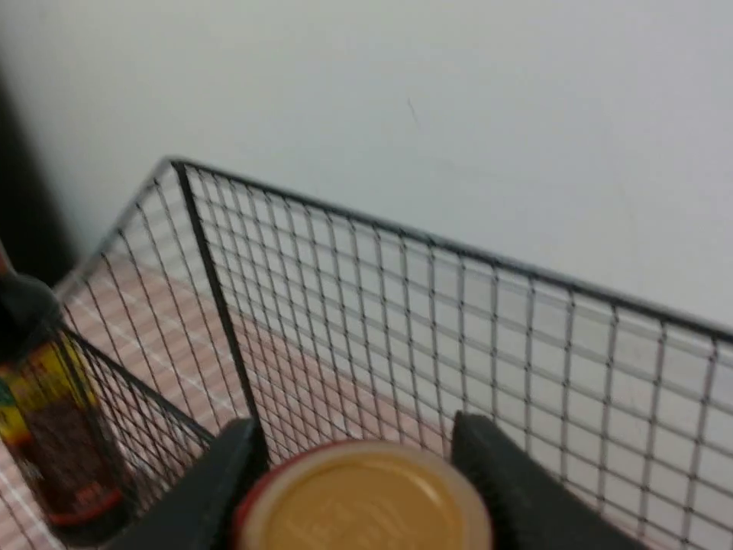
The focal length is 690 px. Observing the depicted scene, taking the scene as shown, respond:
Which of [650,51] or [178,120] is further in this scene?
[178,120]

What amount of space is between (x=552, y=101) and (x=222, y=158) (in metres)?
0.323

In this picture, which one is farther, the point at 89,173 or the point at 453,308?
the point at 89,173

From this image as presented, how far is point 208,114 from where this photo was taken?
57.7 centimetres

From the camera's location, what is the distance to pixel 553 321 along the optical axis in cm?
40.9

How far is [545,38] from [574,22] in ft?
0.057

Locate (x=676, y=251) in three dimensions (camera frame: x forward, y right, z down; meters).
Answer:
(0.347, 0.149, -0.011)

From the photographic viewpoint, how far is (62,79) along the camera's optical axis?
2.355ft

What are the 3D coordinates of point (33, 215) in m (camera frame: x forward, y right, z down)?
(1.018, -0.501, -0.089)

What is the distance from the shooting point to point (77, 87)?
0.706 m

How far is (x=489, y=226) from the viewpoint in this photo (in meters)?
0.426

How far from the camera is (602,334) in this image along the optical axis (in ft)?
1.286

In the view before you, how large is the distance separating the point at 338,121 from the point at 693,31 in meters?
0.236

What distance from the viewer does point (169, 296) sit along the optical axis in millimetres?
730

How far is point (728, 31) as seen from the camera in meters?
0.284

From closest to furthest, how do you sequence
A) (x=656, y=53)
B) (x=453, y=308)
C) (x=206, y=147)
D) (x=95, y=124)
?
(x=656, y=53) → (x=453, y=308) → (x=206, y=147) → (x=95, y=124)

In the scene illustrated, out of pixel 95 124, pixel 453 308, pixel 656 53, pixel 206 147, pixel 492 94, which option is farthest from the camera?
pixel 95 124

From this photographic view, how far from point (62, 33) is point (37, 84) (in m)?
0.101

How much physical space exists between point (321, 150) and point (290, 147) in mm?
35

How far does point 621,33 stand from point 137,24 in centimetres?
42.3

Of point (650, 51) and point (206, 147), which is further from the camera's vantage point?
point (206, 147)

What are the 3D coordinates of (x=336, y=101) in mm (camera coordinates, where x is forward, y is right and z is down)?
(467, -20, -117)

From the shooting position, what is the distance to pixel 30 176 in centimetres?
94.6
